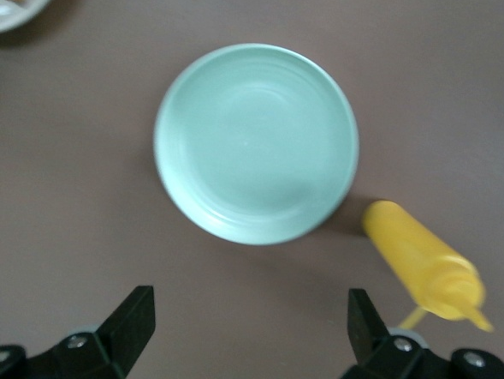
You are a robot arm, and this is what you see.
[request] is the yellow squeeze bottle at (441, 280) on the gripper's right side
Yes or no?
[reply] Yes
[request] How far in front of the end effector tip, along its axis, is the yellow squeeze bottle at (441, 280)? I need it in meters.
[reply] 0.056 m
